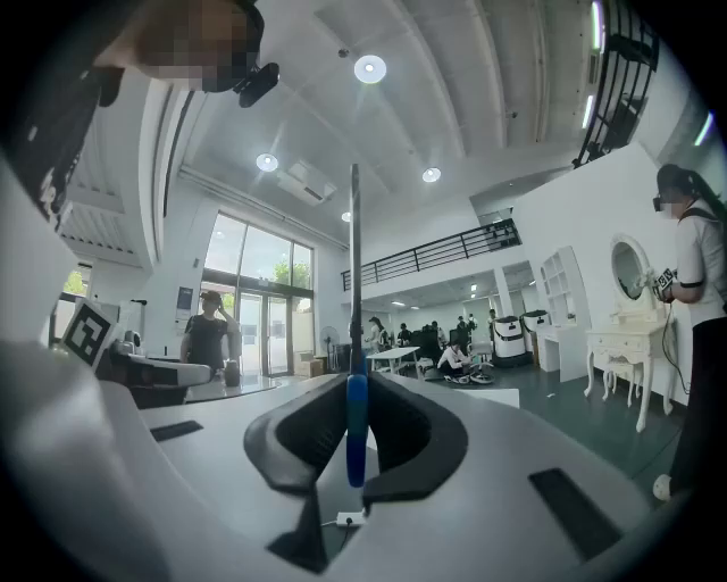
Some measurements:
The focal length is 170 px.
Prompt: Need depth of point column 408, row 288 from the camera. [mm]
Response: 5123 mm from the camera.

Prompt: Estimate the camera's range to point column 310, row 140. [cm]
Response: Close to 358.0 cm.

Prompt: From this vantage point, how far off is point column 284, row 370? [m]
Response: Somewhere near 4.402 m.

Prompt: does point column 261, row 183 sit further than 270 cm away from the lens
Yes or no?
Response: Yes

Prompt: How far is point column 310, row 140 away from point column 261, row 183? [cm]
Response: ~197.6 cm

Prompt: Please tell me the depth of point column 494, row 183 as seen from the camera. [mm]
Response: Point column 494, row 183 sits about 4010 mm away.

